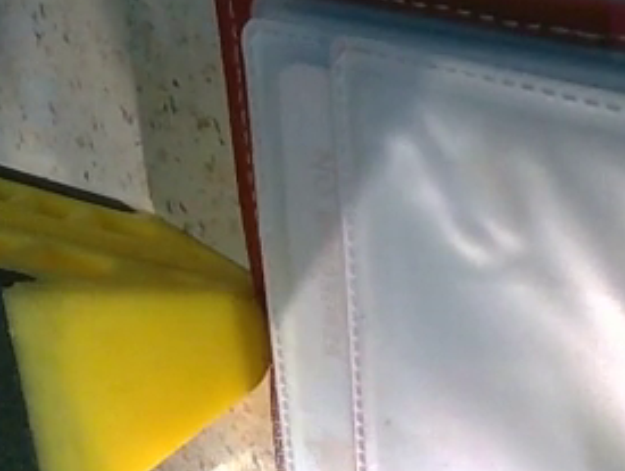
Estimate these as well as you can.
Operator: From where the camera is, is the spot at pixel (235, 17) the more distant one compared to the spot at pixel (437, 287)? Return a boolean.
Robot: True
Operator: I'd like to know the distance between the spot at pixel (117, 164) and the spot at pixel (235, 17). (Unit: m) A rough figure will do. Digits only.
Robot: 0.06
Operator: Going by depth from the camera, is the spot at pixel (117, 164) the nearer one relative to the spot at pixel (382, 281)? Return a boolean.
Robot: False
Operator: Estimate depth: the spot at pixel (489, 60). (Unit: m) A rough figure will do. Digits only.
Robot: 0.09
